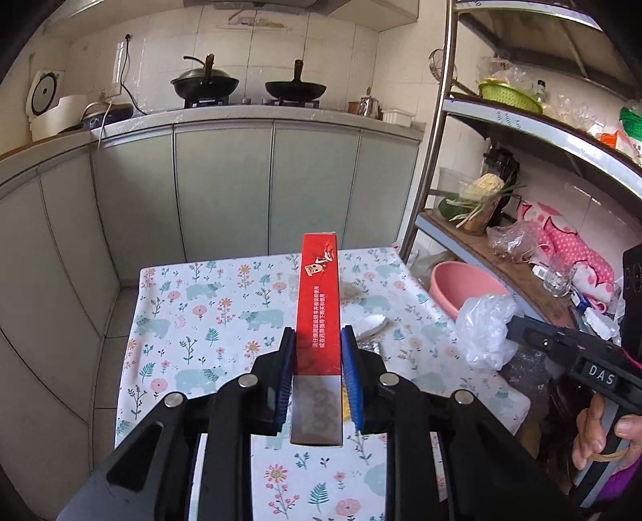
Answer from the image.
Depth estimate for the surface at (227, 243), please. In mm, please. Use a full sentence.
From the lens, the surface at (227, 243) is about 1059 millimetres away.
need distance the surface at (351, 463) to the surface at (227, 243)
In mm, please. Use a full sentence.
The segment joining the surface at (351, 463) and the surface at (227, 243) has a length of 1027 millimetres.
Which sits in front relative to the camera, the surface at (380, 203) or the surface at (235, 230)? Use a full sentence.
Looking at the surface at (380, 203) and the surface at (235, 230), what sits nearer the lens is the surface at (235, 230).
So is the surface at (351, 463) further from the camera than 80 millimetres, would you say? True or false?
True
Estimate how far from the lens the surface at (245, 248) is. In mm, please. Use a full sentence.
The surface at (245, 248) lies at roughly 1115 millimetres from the camera.
Please report the distance between the lens and the surface at (313, 256). In mm, please. Use a full sentence.
From the lens, the surface at (313, 256) is about 160 millimetres away.
